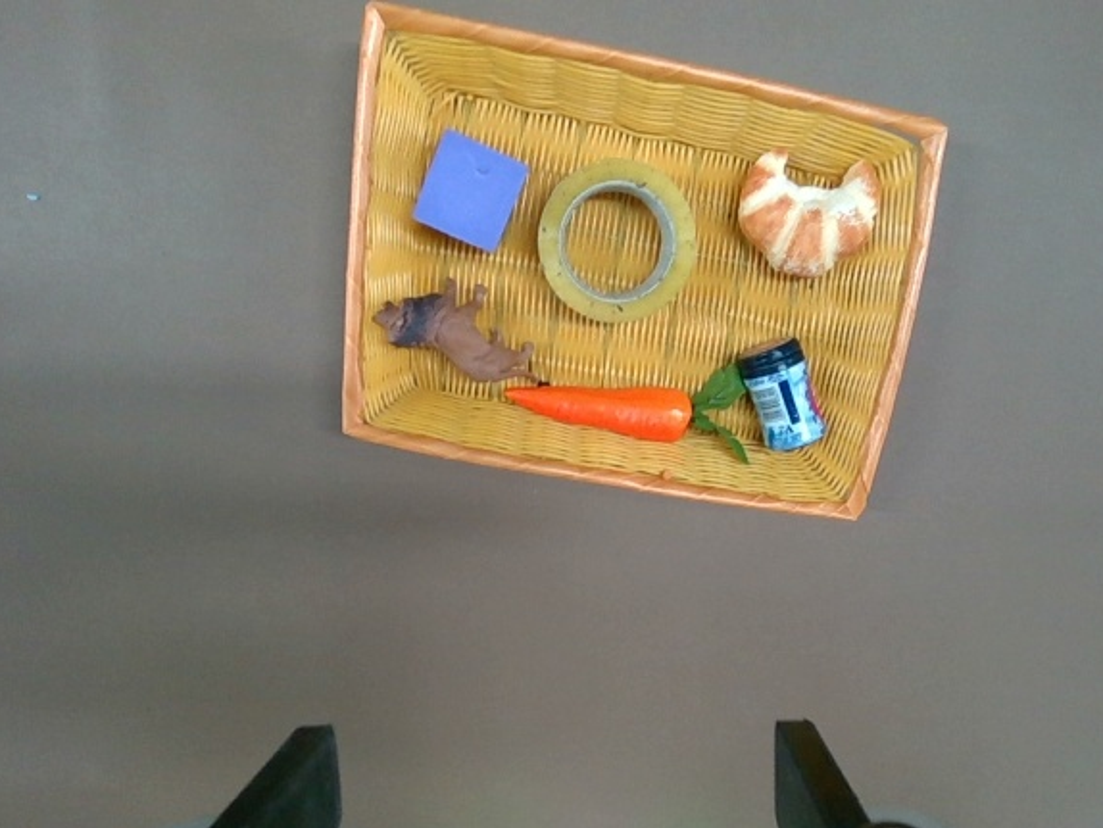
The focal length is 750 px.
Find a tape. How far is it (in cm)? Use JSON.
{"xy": [638, 181], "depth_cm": 51.2}
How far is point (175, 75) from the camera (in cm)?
52.9
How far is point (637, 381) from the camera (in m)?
0.595
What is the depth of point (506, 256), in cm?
56.3
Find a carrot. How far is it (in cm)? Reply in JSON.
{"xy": [656, 414], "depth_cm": 56.8}
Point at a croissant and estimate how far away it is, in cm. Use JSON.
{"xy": [806, 225], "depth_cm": 52.4}
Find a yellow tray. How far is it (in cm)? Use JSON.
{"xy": [558, 104], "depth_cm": 52.5}
